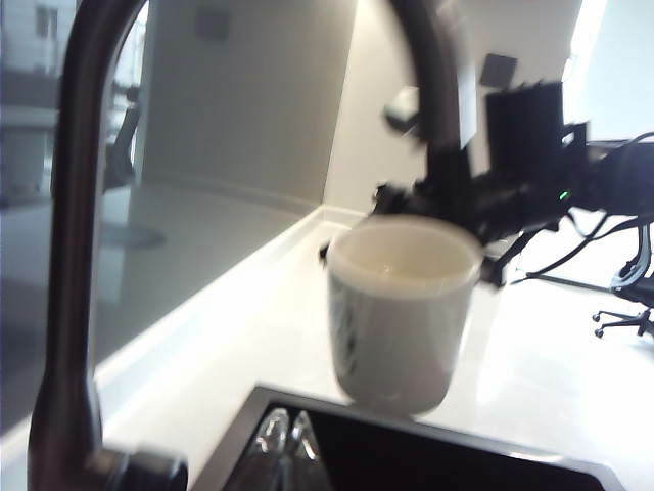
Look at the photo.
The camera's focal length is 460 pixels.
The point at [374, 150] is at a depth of 138 cm.
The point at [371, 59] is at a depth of 132 cm.
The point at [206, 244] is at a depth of 64 cm.
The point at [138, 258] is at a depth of 48 cm.
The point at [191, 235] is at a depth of 59 cm.
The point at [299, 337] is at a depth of 70 cm.
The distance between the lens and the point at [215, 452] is 42 cm.
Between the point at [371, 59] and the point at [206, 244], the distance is 91 cm.
